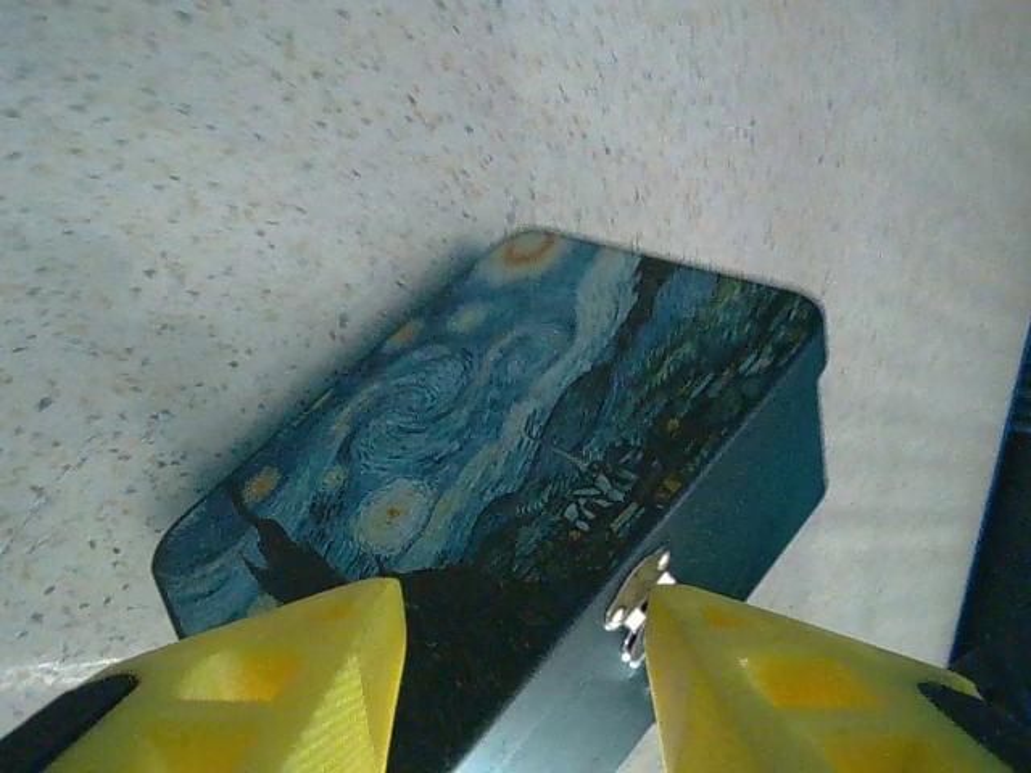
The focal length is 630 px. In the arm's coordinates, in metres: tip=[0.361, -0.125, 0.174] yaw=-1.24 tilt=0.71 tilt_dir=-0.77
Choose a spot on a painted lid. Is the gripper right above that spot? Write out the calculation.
Painted lid: at (484, 419)
Where the gripper would land: (251, 420)
Gap right in the picture ≈ 0.042 m
Gap up in the picture ≈ 0.011 m
Picture right, in the arm's axes = (cos(yaw), sin(yaw)) = (cos(-1.24), sin(-1.24)) = (0.325, -0.946)
Picture up, in the arm's axes = (-sin(yaw), cos(yaw)) = (0.946, 0.325)
Move = gap right × picture right + gap up × picture up = 0.042 × (0.325, -0.946) + 0.011 × (0.946, 0.325) = (0.024, -0.036) m
Goal = tip + move = (0.361, -0.125) + (0.024, -0.036) = (0.385, -0.161) m
Distance to move = √(0.024² + (-0.036)²) = 0.043 m
Lined up (within 0.02 m)? 0.043 ≥ 0.02, so no
